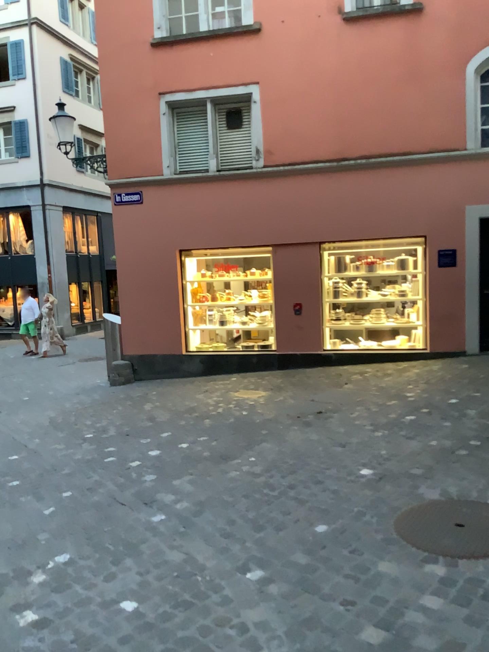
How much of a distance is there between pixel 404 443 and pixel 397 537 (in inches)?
64.2

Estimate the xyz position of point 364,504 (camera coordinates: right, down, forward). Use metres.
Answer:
(0.77, 1.18, 3.45)

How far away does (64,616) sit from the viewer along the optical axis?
249 cm

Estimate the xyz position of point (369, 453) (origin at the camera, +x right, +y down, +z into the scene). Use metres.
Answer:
(1.02, 1.09, 4.39)

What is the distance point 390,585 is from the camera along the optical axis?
99.4 inches

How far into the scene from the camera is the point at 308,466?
425 centimetres

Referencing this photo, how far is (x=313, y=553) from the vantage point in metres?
2.90

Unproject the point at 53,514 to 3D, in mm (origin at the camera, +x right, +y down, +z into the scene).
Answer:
(-1326, 1366, 3791)

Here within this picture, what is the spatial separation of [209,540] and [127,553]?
47 cm

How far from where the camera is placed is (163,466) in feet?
15.4

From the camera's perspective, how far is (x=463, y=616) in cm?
225

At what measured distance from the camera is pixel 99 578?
282cm

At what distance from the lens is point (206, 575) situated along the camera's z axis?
9.06 feet

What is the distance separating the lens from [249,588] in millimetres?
2613
